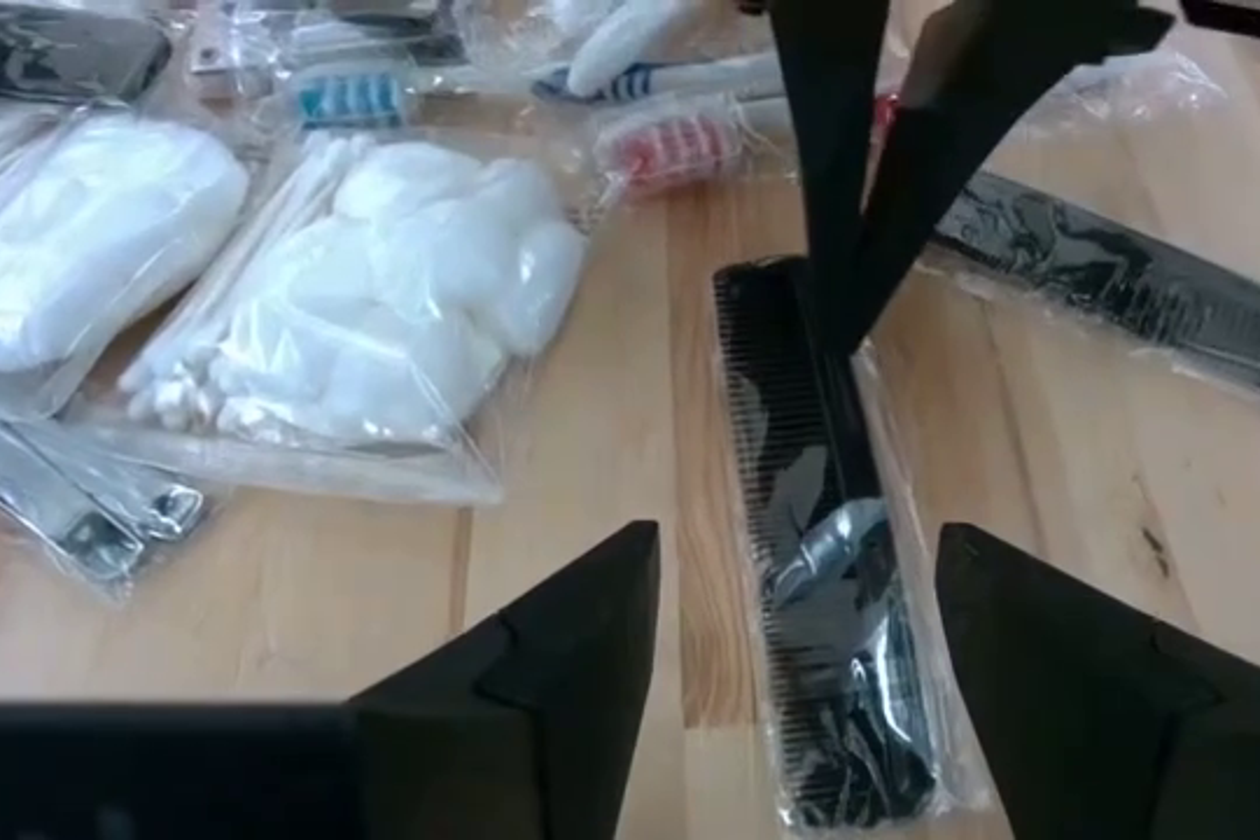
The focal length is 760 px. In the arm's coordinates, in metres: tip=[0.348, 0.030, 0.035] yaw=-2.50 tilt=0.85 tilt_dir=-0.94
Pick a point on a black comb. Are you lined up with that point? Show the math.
Black comb: at (1244, 334)
Going straight down, the gripper lands at: (778, 631)
Error right in the image ~ 0.116 m
Error up in the image ~ 0.070 m
Image right, in the arm's axes = (cos(yaw), sin(yaw)) = (cos(-2.50), sin(-2.50)) = (-0.801, -0.598)
Image up, in the arm's axes = (-sin(yaw), cos(yaw)) = (0.598, -0.801)
Move = error right * image right + error up * image up = 0.116 * (-0.801, -0.598) + 0.070 * (0.598, -0.801) = (-0.051, -0.125) m
Goal = tip + move = (0.348, 0.030) + (-0.051, -0.125) = (0.297, -0.095) m
Distance to move = sqrt((-0.051)**2 + (-0.125)**2) = 0.135 m
Lined up (within 0.02 m)? 0.135 >= 0.02, so no
